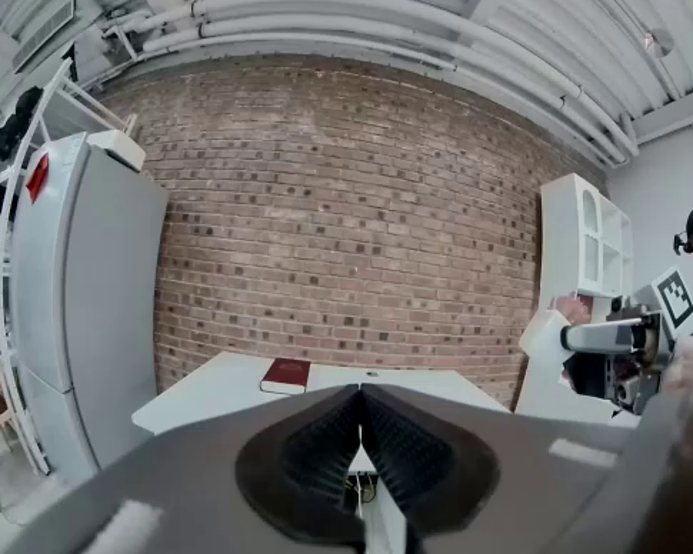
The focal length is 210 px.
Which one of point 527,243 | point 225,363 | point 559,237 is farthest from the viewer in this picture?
point 527,243

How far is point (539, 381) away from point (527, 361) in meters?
0.195

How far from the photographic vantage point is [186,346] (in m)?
0.956

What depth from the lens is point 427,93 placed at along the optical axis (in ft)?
3.587

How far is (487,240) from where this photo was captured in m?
1.091

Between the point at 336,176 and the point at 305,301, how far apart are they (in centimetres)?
63.8

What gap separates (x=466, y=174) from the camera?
1.092 m

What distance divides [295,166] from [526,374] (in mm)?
1826

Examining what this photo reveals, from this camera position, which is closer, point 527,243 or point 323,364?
point 323,364

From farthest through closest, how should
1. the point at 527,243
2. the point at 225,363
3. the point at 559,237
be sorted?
the point at 527,243 > the point at 559,237 > the point at 225,363

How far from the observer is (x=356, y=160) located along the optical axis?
103.7cm

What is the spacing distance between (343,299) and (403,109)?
1.162m

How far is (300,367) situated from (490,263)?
1.144 metres

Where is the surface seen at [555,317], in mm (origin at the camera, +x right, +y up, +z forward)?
(206, -40, 157)

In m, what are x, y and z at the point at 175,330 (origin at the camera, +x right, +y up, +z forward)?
(-0.894, -0.271, 0.953)

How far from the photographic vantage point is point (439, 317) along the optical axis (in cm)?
105.6

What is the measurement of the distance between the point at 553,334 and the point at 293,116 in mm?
1365

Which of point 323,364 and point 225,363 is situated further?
point 323,364

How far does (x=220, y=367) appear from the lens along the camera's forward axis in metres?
0.804

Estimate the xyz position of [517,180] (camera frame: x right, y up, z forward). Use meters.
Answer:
(1.138, 0.662, 1.129)

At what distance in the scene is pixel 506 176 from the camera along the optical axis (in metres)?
1.120

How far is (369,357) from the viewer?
1.023m
